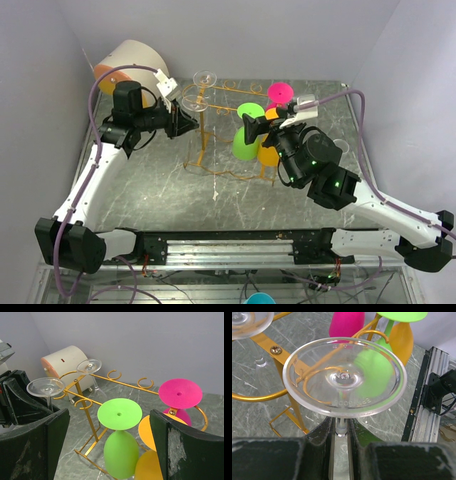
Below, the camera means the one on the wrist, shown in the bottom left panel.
The scene depth at the surface at (x=31, y=353) is 0.752 m.
The depth gap between the surface at (x=122, y=423) and the farther surface at (x=131, y=458) is 0.055 m.
The straight-line distance between the surface at (x=122, y=423) and the surface at (x=31, y=353) is 0.765 m.
From the camera's viewpoint, the closer of the surface at (x=88, y=473) and the surface at (x=35, y=359) is the surface at (x=88, y=473).
The surface at (x=160, y=447) and the surface at (x=73, y=363) differ in depth, and the closer of them is the surface at (x=160, y=447).
